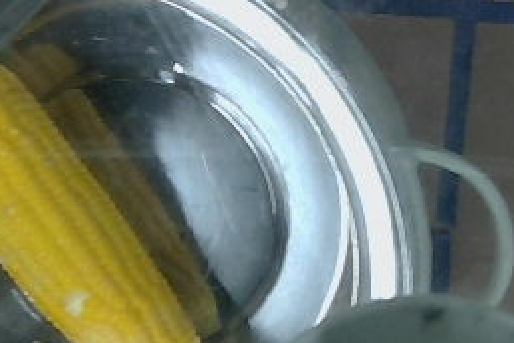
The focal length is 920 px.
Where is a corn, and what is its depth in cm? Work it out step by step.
Position in the image: (0, 157)
Opposite edges: (34, 303), (131, 231)
Apparent size = sqrt((131 - 34)^2 + (303 - 231)^2) = 121 px
Physical size ≈ 4.6 cm
Distance = focal length * physical size / apparent size = 920 * 4.6 / 121 = 35.0 cm
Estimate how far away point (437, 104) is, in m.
0.43
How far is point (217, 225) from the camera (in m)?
0.39
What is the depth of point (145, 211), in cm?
38.2
